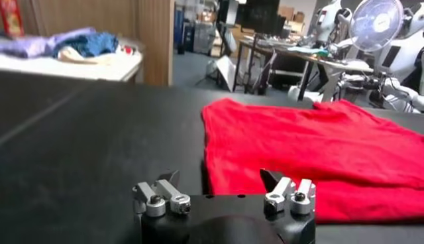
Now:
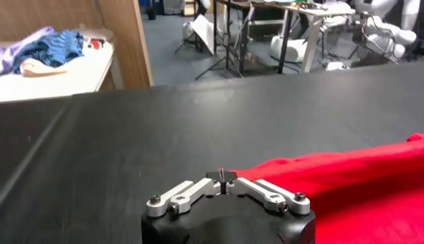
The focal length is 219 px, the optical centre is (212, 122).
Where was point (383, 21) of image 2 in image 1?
[401, 84]
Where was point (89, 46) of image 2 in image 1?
[121, 50]
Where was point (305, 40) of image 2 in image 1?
[321, 92]
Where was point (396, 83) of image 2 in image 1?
[412, 126]
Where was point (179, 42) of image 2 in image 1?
[202, 76]
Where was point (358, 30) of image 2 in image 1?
[376, 88]
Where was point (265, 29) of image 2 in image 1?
[285, 79]
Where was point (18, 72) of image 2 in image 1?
[56, 56]
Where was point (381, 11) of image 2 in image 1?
[399, 76]
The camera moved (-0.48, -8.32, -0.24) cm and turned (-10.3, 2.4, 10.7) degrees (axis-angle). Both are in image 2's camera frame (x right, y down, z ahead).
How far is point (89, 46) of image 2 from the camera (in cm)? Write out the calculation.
Same point in image 1: (121, 50)
Lens distortion: small
Corrected for the turn = (121, 50) rotated by (10.3, -2.4, -10.7) degrees = (86, 23)
Parallax in y = 23 - 46 = -23 px
Pixels from centre = 23 - 122 = -99 px
Depth = (focal length · move down - pixels from centre · move ahead) / parallax = (219 · (-8.32) - (-99) · (-0.24)) / (-23) = (-1822.08 - 23.76) / (-23) = -1845.84 / (-23) = 80.3 cm
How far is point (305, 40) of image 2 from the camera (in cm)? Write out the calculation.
Same point in image 1: (321, 92)
Lens distortion: small
Corrected for the turn = (321, 92) rotated by (10.3, -2.4, -10.7) degrees = (304, 32)
Parallax in y = 32 - 40 = -8 px, too small to triangulate
Depth ≈ 270.4 cm
